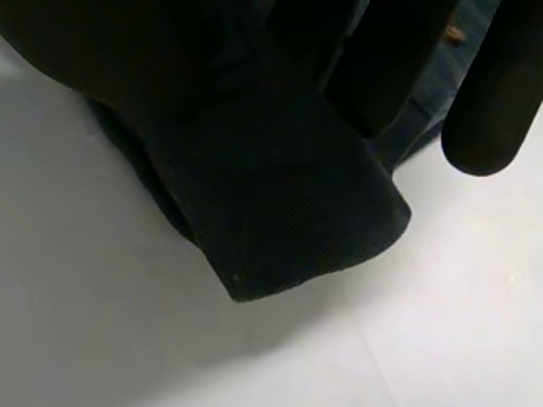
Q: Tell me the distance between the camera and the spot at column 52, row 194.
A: 13.0 cm
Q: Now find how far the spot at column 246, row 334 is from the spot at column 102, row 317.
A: 3.3 cm
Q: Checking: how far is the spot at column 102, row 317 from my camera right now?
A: 12.5 cm
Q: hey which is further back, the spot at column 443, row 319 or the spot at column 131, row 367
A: The spot at column 443, row 319
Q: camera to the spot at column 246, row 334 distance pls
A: 14.4 cm
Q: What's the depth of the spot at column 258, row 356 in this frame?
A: 14.3 cm
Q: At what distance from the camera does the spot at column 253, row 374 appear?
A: 14.0 cm
